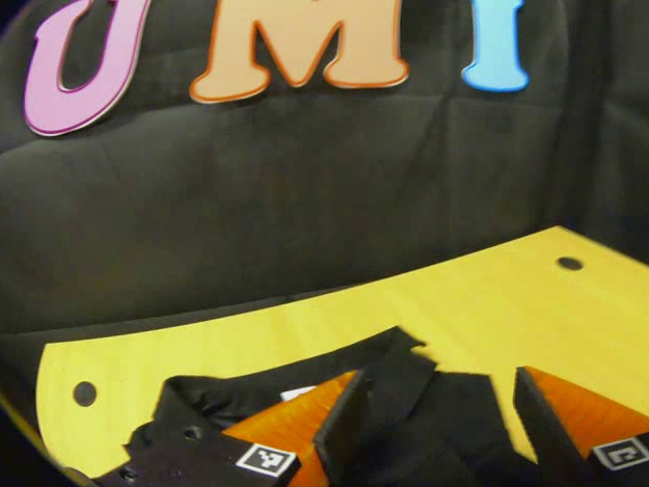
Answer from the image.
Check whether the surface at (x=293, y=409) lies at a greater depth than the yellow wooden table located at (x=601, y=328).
Nope.

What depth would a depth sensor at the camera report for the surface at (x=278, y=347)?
43.6 centimeters.

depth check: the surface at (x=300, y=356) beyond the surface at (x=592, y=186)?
Nope.

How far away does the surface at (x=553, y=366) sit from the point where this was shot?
28.9 centimeters.

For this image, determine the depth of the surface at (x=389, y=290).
51.1 centimeters.

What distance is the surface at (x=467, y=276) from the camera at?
50.4 centimeters.

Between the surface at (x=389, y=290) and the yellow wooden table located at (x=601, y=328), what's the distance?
33.0 centimeters.

